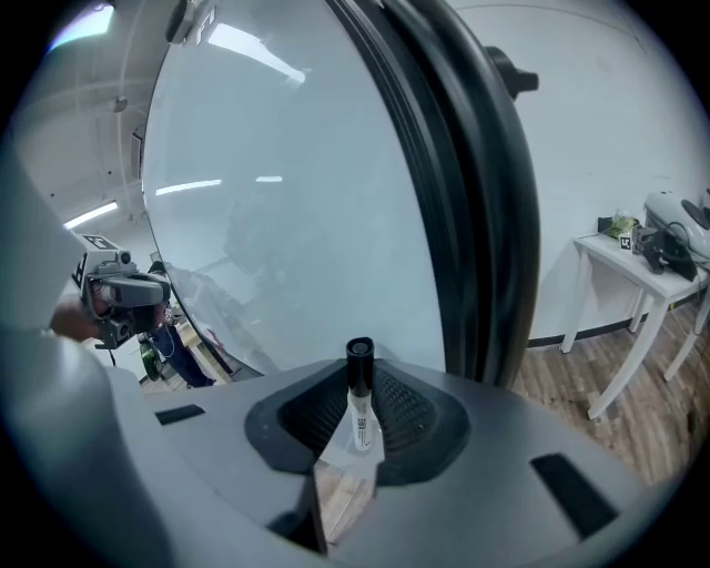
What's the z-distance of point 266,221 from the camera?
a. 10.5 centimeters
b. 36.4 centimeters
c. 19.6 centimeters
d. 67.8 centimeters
a

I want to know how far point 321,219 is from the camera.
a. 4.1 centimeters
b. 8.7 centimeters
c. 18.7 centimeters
b

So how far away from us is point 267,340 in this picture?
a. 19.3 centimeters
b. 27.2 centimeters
a

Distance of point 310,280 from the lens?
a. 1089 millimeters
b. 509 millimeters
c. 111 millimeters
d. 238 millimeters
c

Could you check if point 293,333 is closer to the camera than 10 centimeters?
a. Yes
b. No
b

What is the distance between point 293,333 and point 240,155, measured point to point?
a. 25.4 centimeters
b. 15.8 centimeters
b

